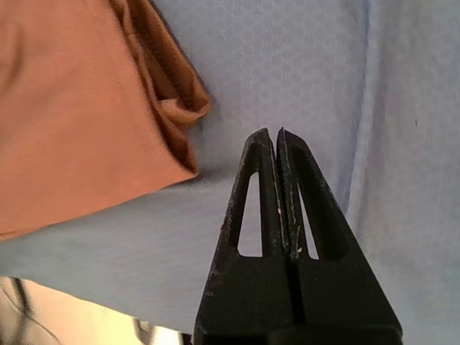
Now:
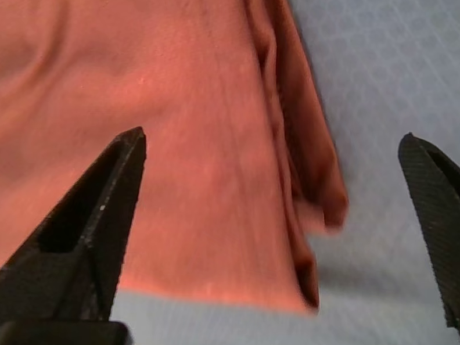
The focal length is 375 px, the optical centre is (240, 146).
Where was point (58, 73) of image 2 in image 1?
[20, 72]
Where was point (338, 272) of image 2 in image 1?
[229, 166]
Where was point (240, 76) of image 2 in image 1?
[109, 29]
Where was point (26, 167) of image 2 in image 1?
[8, 139]
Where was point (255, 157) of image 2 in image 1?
[128, 75]
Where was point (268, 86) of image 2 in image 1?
[126, 29]
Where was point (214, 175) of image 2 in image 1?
[111, 97]
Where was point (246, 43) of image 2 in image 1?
[107, 8]
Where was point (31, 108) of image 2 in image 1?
[8, 100]
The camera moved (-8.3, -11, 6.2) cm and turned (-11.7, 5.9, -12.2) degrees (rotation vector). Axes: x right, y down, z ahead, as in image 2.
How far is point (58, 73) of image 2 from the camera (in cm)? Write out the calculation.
In image 1: (20, 72)
Lens distortion: small
With the camera's turn undone = (20, 72) rotated by (11.7, -5.9, 12.2) degrees = (-23, -78)
Shift in y = -78 - 73 = -151 px
Pixels from centre = -78 - 146 = -224 px
Depth = (focal length * move down - pixels from centre * move ahead) / shift = (375 * (-11) - (-224) * 6.2) / (-151) = (-4125 - (-1388.8)) / (-151) = -2736.2 / (-151) = 18.1 cm
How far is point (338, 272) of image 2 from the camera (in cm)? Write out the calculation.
In image 1: (229, 166)
Lens distortion: small
With the camera's turn undone = (229, 166) rotated by (11.7, -5.9, 12.2) degrees = (194, 82)
Shift in y = 82 - 272 = -190 px
Pixels from centre = 82 - 146 = -64 px
Depth = (focal length * move down - pixels from centre * move ahead) / shift = (375 * (-11) - (-64) * 6.2) / (-190) = (-4125 - (-396.8)) / (-190) = -3728.2 / (-190) = 19.6 cm
